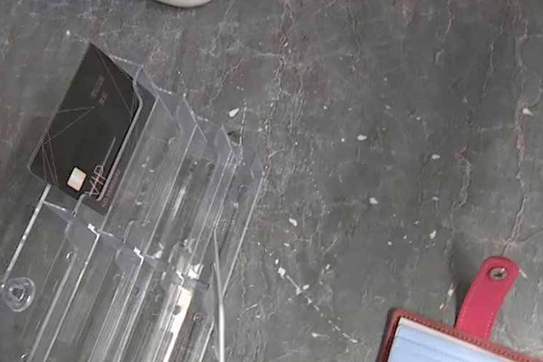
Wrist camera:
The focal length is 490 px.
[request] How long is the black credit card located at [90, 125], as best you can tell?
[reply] about 8.4 cm
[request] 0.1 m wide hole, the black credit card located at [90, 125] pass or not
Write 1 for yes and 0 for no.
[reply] 1
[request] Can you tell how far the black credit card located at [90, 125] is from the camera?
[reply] about 30.1 cm
